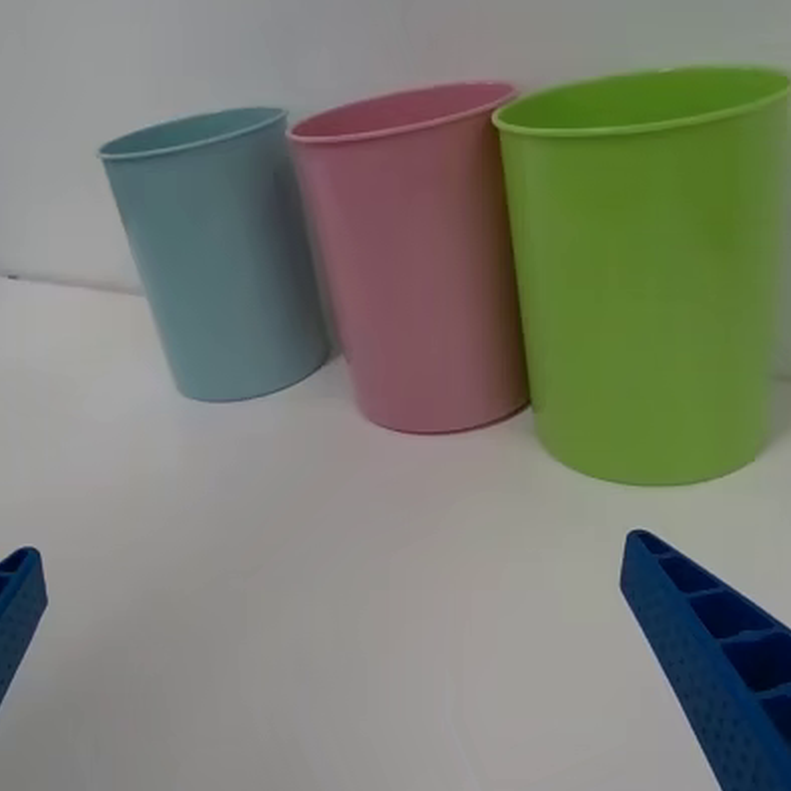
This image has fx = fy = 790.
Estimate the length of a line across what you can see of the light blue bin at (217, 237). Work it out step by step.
Actual size ≈ 25.5 cm
Opposite edges: (188, 119), (244, 398)
Apparent size = sqrt((244 - 188)^2 + (398 - 119)^2) = 285 px
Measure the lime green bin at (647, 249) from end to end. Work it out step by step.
Actual size ≈ 25.0 cm
Opposite edges: (640, 73), (691, 481)
Apparent size = sqrt((691 - 640)^2 + (481 - 73)^2) = 411 px
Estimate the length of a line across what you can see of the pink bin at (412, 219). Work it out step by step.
Actual size ≈ 25.5 cm
Opposite edges: (397, 93), (476, 427)
Apparent size = sqrt((476 - 397)^2 + (427 - 93)^2) = 343 px
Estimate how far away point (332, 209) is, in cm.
51.2
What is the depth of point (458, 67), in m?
0.57
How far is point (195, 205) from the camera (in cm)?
59.1
